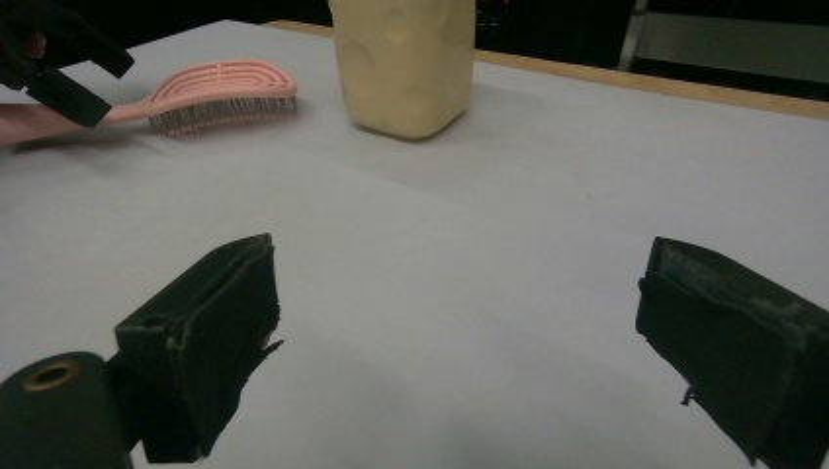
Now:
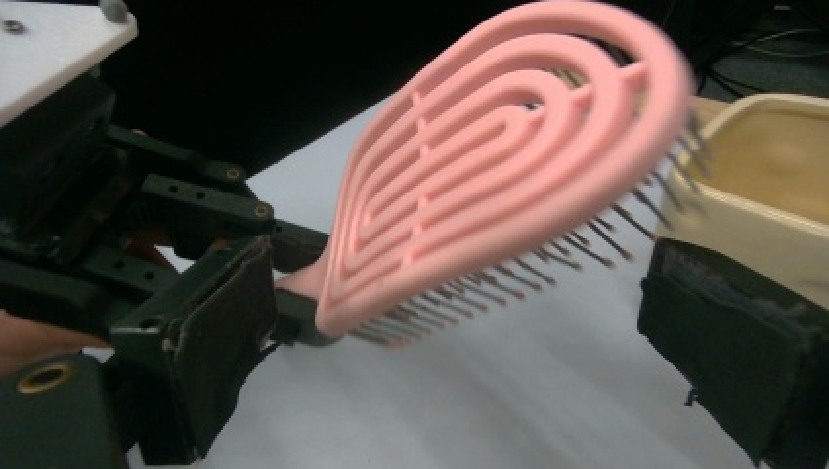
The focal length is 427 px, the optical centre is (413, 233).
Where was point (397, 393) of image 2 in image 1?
[152, 177]
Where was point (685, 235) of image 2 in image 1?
[338, 8]
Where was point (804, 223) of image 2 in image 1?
out of view
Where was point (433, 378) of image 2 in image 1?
[185, 165]
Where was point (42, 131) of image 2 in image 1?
out of view
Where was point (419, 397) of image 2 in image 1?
[171, 176]
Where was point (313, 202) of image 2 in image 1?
hidden
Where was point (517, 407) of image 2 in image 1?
[251, 168]
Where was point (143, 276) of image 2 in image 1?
out of view
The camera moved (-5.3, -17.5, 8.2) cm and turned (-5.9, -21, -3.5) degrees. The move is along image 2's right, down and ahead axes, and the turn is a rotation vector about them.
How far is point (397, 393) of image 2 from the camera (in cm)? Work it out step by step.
In image 1: (152, 177)
Lens distortion: small
Without the rotation = (152, 177) rotated by (5.9, 21, 3.5) degrees = (336, 132)
Shift in y = 132 − 393 = -261 px
Pixels from centre = 132 − 233 = -101 px
Depth = (focal length × move down − pixels from centre × move ahead) ÷ shift = (427 × (-17.5) − (-101) × 8.2) ÷ (-261) = (-7472.5 − (-828.2)) ÷ (-261) = -6644.3 ÷ (-261) = 25.5 cm
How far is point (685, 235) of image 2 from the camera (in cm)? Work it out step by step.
In image 1: (338, 8)
Lens distortion: small
Without the rotation = (338, 8) rotated by (5.9, 21, 3.5) degrees = (513, -54)
Shift in y = -54 − 235 = -289 px
Pixels from centre = -54 − 233 = -287 px
Depth = (focal length × move down − pixels from centre × move ahead) ÷ shift = (427 × (-17.5) − (-287) × 8.2) ÷ (-289) = (-7472.5 − (-2353.4)) ÷ (-289) = -5119.1 ÷ (-289) = 17.7 cm
